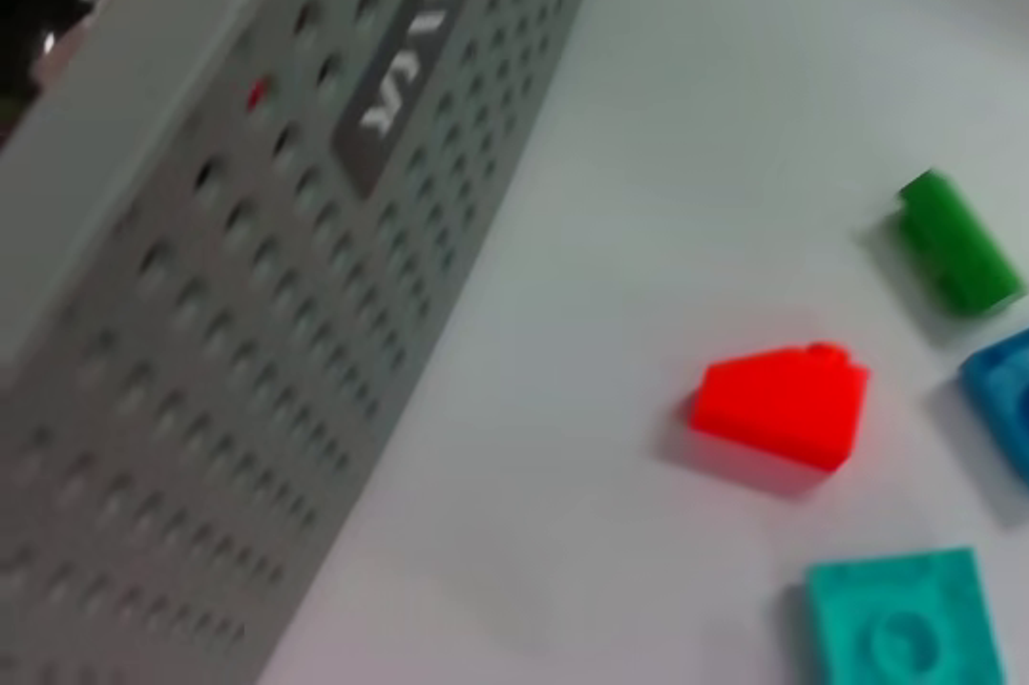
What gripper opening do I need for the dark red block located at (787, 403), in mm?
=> 22
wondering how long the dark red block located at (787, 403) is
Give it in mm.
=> 31
